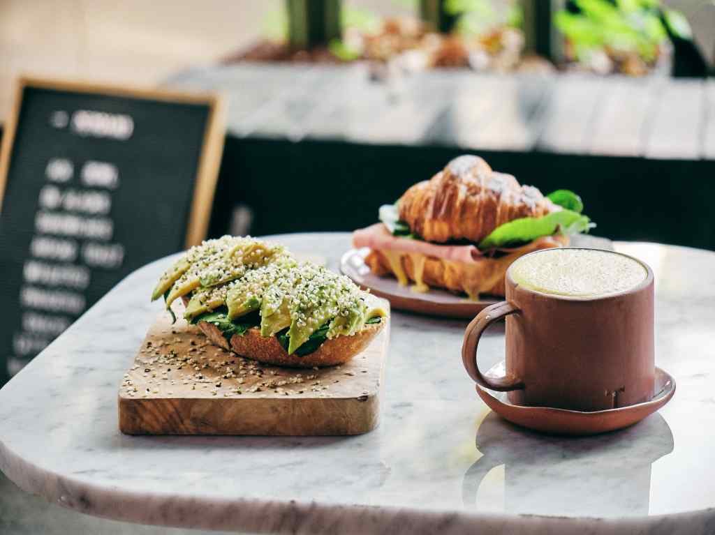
What's the range from the camera to the avocado toast located at 271,304?
Answer: 98.5 centimetres
Give your best guess for how wide the copper mug located at 570,347 is.
Answer: 11.5 centimetres
How long is the round wooden plate located at 435,295 physically?
Answer: 19.8 centimetres
What length does the croissant sandwich located at 466,228 have?
Answer: 16.8 centimetres
From the camera's point of view, which is nearer: the copper saucer located at 575,416 or the croissant sandwich located at 466,228?
Answer: the copper saucer
Give the depth of the ham slice located at 438,250 relative to the camera.
Answer: 113.7 centimetres
Which is the closer of the two, the copper mug located at 570,347 or the round wooden plate located at 435,295?
Answer: the copper mug
Estimate the physical length of the ham slice located at 438,250 from the picture.
Answer: 15.6 centimetres
